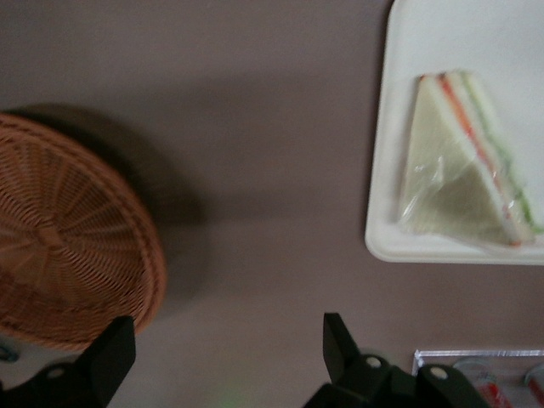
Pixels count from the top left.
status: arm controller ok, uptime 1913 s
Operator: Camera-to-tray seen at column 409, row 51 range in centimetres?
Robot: 27.6
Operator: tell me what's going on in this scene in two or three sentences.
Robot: a round reddish-brown woven basket is on the left of a plain greyish surface, and a white tray with a wrapped triangular sandwich is on the right. black gripper fingers poke in along the bottom edge. part of a clear container with some red-marked items in it shows at the bottom right.
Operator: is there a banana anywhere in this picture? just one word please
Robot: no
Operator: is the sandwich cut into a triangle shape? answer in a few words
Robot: yes, it's a triangle
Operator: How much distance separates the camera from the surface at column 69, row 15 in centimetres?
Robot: 28.6
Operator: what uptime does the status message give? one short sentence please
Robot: the uptime is 1913 s.
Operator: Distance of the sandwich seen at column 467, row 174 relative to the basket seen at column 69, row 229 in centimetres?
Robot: 42.8
